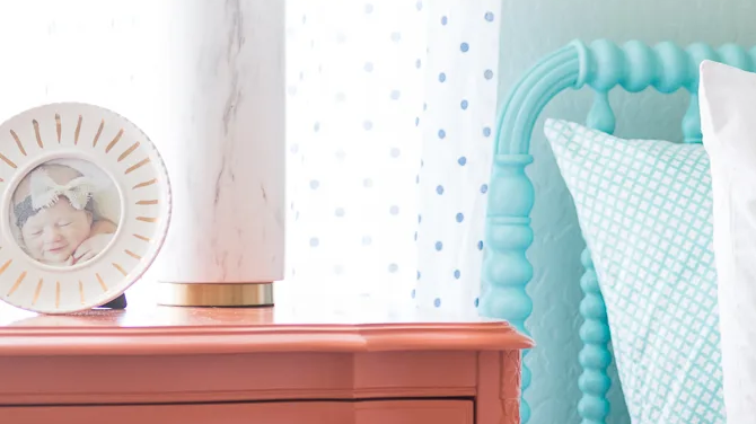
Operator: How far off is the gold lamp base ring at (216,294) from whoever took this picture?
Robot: About 9 feet.
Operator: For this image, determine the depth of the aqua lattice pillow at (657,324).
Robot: It's about 10 feet away.
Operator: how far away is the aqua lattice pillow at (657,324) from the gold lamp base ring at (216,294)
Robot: Just about 2 feet.
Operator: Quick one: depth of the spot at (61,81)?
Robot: Looks like 10 feet.
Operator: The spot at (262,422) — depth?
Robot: It's roughly 8 feet from the lens.
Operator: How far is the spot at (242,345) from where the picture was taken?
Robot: It's 8 feet away.
